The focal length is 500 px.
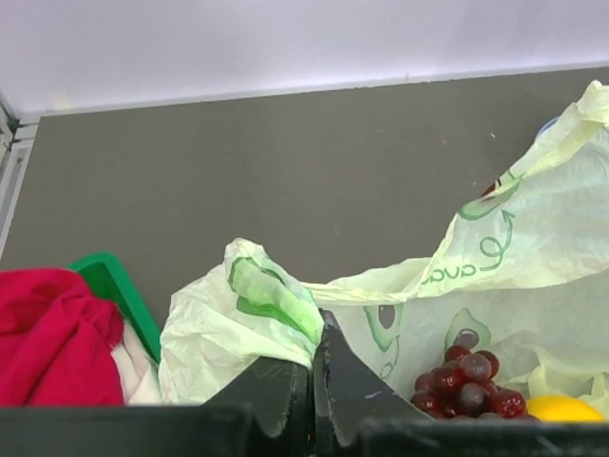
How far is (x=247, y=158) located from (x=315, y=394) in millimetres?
514

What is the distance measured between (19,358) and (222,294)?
28.6 centimetres

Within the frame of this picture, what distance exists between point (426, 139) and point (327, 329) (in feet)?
1.680

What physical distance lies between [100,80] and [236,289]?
618 millimetres

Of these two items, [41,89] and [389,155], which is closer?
[389,155]

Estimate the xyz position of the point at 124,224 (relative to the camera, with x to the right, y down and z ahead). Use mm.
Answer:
(-191, -4, 527)

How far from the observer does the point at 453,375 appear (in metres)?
0.324

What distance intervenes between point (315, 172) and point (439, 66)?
0.270 m

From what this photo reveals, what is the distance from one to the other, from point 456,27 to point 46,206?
0.551 m

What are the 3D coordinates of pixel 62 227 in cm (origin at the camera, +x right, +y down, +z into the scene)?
(-25.7, -0.1, 52.6)

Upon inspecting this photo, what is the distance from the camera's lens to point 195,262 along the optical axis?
49.3 cm

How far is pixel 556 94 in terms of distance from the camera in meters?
0.655

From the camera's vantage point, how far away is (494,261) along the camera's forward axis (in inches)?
12.74

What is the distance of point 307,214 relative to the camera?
531 millimetres

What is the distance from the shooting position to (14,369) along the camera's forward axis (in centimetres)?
33.6

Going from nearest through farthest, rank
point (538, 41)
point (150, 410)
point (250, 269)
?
point (150, 410) → point (250, 269) → point (538, 41)

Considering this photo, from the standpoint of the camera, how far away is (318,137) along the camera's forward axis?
23.98 inches

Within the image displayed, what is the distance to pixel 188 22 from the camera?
611 mm

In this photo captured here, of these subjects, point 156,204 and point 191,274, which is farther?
point 156,204

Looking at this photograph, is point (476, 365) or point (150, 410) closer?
point (150, 410)

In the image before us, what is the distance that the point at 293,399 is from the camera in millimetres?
83

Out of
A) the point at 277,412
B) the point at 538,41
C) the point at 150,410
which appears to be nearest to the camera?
the point at 150,410

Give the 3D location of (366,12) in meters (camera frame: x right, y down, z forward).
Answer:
(0.077, -0.268, 0.629)
